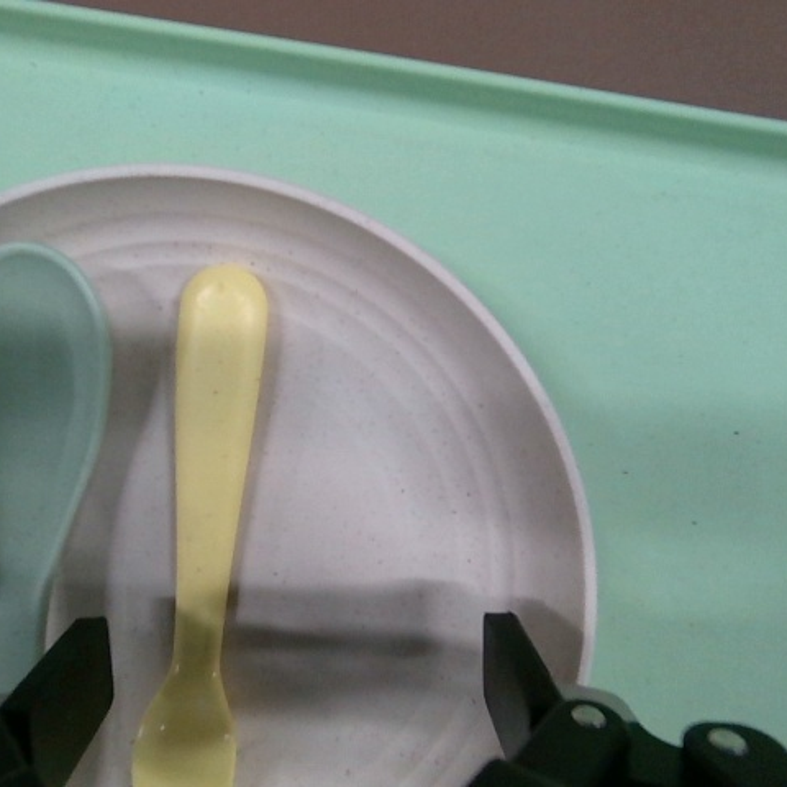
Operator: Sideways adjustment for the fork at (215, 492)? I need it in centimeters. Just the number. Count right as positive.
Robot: -1.9
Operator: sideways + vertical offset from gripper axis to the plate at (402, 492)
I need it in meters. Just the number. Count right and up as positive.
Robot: (0.027, 0.034)
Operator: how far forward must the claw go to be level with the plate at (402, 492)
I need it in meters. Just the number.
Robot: 0.006
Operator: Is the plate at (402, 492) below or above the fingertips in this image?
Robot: above
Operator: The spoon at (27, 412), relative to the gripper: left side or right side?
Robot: left
